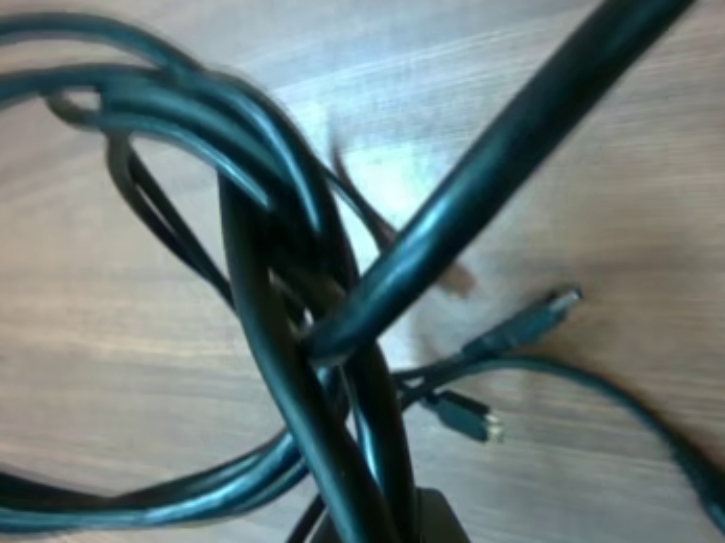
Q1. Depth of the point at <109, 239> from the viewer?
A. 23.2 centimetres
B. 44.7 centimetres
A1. B. 44.7 centimetres

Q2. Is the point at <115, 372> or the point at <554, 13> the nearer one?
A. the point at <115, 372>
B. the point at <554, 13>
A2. B. the point at <554, 13>

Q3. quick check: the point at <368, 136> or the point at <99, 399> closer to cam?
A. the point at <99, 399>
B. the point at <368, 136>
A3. B. the point at <368, 136>

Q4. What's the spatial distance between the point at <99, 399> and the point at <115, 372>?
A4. 2.8 centimetres

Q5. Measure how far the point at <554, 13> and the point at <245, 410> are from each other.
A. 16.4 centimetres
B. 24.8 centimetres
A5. B. 24.8 centimetres

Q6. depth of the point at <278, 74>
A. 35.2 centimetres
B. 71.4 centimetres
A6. A. 35.2 centimetres

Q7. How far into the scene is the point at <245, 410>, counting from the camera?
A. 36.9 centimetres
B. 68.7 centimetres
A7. A. 36.9 centimetres

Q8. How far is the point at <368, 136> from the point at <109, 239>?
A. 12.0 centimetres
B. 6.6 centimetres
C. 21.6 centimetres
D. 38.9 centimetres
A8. C. 21.6 centimetres

